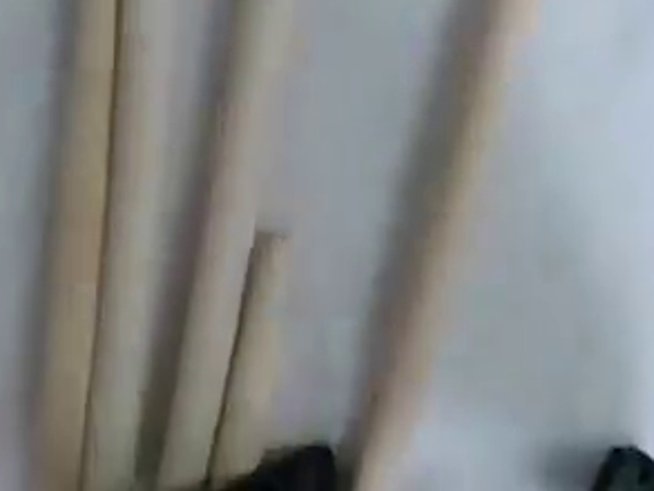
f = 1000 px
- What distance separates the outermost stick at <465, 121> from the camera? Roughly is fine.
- Approximately 12 centimeters
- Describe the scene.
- Several pale, wood-coloured sticks lie against a plain light grey surface, most of them grouped on the left and one set apart to the right. One stick in the group is clearly shorter than the others. The image is blurry, and two dark gripper tips show at the bottom edge.
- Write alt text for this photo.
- Blurry close-up of light wooden-looking sticks on a pale grey surface, with black gripper tips at the bottom.
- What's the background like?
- A plain, pale grey surface
